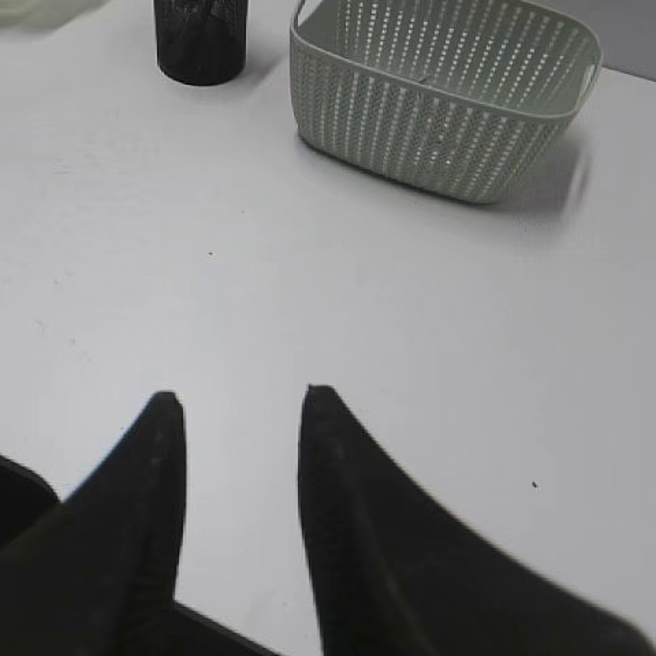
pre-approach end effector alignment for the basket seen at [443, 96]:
right 12.9 centimetres, up 1.7 centimetres
